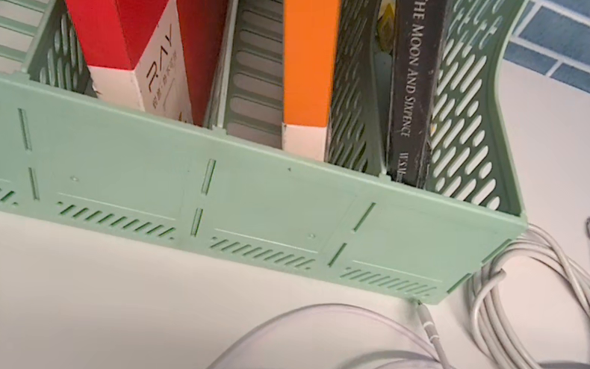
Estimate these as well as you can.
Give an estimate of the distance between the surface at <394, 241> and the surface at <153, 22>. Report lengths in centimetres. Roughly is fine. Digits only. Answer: 16
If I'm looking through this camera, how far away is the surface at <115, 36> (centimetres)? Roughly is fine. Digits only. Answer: 20
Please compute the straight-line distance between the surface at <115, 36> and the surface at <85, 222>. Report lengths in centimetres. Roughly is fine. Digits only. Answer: 11
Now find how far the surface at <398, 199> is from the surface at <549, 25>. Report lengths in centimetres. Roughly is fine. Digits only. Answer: 39
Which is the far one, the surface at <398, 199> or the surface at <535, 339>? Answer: surface at <535, 339>
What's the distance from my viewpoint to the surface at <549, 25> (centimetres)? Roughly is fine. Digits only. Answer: 53
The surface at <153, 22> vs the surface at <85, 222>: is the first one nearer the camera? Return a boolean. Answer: true
